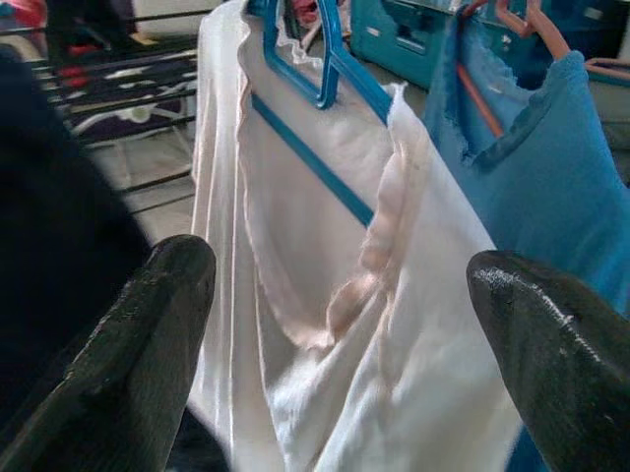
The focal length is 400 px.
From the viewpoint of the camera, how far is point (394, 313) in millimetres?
180

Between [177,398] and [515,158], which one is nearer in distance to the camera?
[177,398]

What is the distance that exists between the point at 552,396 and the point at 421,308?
0.346 feet

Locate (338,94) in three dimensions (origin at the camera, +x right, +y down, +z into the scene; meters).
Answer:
(0.011, -0.081, 0.230)

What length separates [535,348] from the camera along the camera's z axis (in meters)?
0.072

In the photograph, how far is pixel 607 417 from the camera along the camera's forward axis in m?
0.058

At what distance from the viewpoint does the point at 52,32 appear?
2.816 ft

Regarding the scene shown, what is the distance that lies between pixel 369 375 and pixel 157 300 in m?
0.150

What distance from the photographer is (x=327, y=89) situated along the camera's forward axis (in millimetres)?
228

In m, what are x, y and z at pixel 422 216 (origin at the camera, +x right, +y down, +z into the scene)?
(0.043, -0.007, 0.165)

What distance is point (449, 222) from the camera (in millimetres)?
161

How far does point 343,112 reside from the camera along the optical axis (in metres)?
0.235

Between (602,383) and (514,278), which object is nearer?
(602,383)

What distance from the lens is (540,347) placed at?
0.071 meters

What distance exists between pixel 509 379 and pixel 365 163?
0.160 metres

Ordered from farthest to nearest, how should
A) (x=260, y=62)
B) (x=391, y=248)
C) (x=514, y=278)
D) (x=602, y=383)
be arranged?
(x=260, y=62)
(x=391, y=248)
(x=514, y=278)
(x=602, y=383)

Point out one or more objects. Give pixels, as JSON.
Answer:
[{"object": "blue hanger", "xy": [321, 83]}]

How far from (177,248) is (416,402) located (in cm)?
14.5
